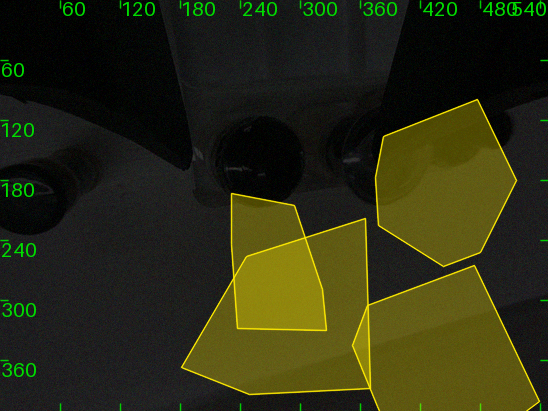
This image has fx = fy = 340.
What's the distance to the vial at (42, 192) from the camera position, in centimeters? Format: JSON {"answer_cm": 18.6}
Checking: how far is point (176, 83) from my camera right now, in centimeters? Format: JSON {"answer_cm": 13.0}
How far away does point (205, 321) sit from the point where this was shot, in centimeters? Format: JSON {"answer_cm": 35.0}
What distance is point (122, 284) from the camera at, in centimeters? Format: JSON {"answer_cm": 31.7}
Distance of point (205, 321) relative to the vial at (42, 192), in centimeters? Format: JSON {"answer_cm": 21.7}
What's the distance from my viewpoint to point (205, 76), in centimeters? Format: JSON {"answer_cm": 28.5}
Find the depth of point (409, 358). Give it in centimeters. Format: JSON {"answer_cm": 43.6}
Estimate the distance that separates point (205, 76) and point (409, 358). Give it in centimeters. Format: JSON {"answer_cm": 41.8}
